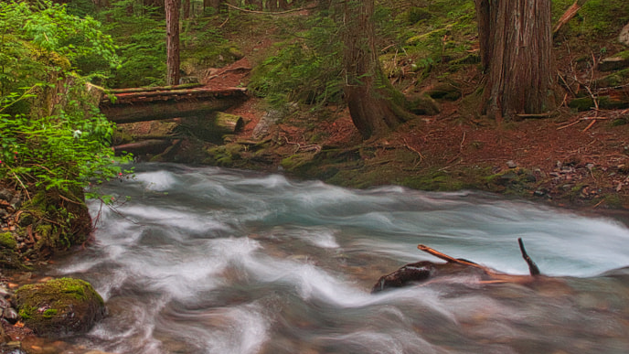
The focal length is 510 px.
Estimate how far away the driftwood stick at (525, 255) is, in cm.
502.7
